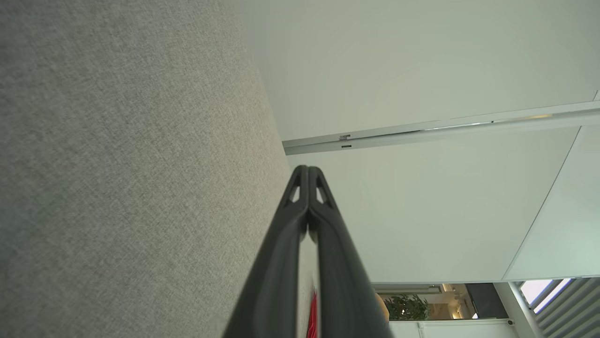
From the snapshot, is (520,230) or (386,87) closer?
(386,87)

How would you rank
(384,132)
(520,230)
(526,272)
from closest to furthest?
1. (384,132)
2. (520,230)
3. (526,272)

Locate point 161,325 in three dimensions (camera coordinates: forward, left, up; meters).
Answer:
(0.145, 0.090, -0.105)

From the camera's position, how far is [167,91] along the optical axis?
163mm

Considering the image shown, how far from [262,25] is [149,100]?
494 mm

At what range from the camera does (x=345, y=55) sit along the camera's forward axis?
1.897 ft

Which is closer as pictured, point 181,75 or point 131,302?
point 131,302

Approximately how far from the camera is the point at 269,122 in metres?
0.38

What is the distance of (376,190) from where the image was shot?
0.88 metres

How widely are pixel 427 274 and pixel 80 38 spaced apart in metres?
1.46

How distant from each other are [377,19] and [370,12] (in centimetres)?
2.1

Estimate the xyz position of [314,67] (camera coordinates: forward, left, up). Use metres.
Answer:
(0.608, -0.038, 0.254)

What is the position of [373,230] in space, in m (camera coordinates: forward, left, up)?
(1.007, -0.320, -0.293)

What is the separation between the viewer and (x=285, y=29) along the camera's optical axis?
548 millimetres

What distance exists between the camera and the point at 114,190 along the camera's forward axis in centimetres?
12.2

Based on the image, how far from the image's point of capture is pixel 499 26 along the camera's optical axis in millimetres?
485

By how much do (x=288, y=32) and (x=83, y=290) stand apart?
23.26 inches

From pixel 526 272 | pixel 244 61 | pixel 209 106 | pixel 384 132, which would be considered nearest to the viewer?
pixel 209 106

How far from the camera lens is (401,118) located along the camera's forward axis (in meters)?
0.69

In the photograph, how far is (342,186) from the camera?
2.901 feet

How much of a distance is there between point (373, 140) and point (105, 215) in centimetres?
72.4

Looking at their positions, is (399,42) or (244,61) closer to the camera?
(244,61)

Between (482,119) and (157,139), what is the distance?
80.7 centimetres
